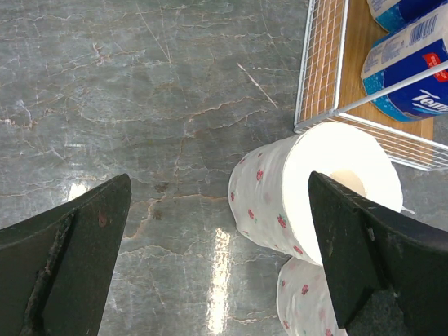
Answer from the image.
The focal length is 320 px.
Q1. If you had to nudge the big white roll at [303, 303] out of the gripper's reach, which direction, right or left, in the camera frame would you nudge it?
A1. right

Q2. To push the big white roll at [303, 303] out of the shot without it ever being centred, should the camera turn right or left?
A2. left

